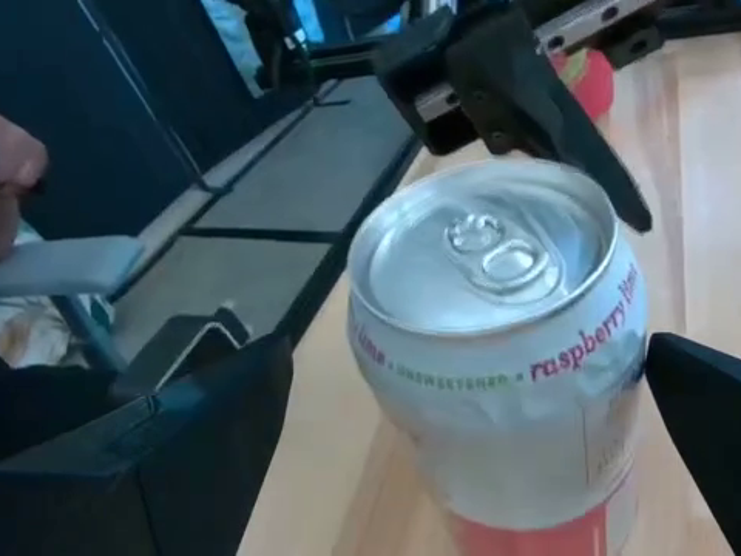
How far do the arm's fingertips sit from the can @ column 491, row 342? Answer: 21 millimetres
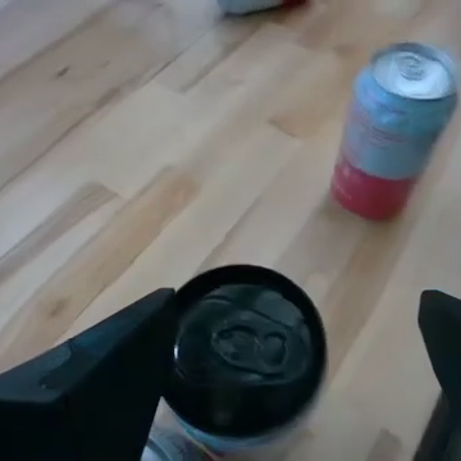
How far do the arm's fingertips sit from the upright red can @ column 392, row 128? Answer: 179 millimetres
